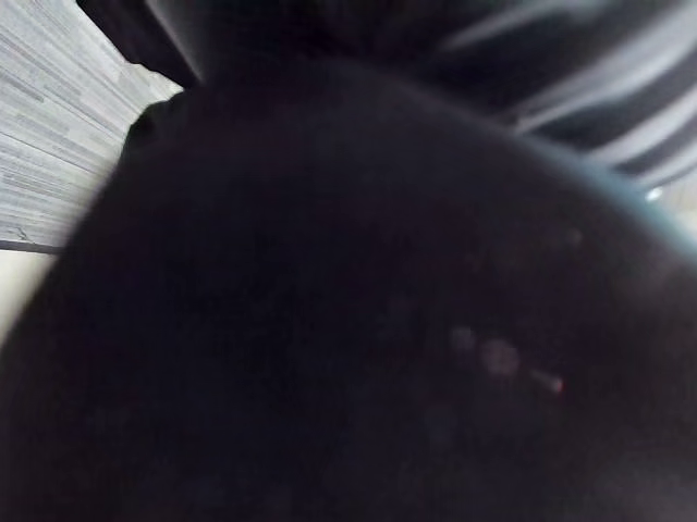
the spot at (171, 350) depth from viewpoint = 4.7 centimetres.
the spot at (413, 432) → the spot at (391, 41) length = 6.5 centimetres.
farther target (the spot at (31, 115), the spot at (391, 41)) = The spot at (31, 115).
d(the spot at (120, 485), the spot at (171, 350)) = 1.7 centimetres.
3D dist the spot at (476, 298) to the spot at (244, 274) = 3.5 centimetres.
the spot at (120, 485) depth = 4.0 centimetres.
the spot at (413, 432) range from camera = 4.1 centimetres.
